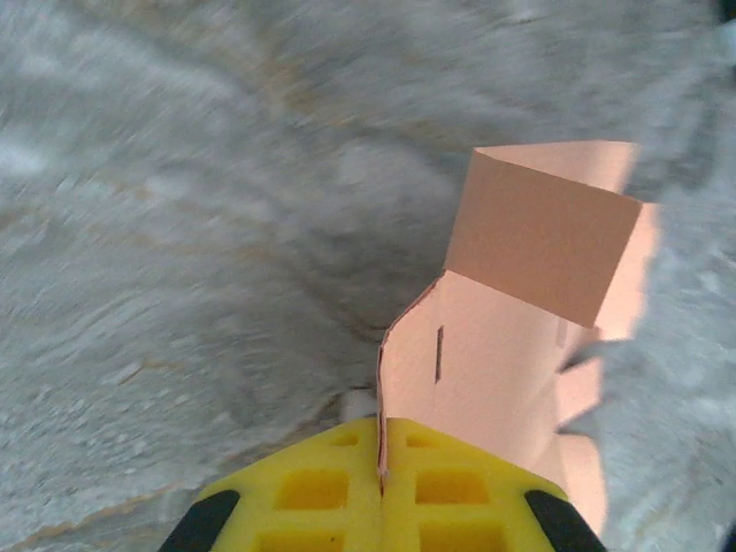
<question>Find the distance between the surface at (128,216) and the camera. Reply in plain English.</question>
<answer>From where the picture was taken, the surface at (128,216) is about 7.0 in away.</answer>
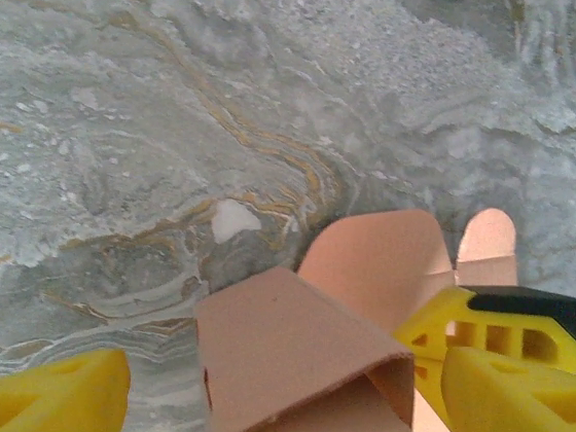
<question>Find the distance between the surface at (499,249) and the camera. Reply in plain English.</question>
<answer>From where the picture was taken, the surface at (499,249) is about 9.1 in away.</answer>
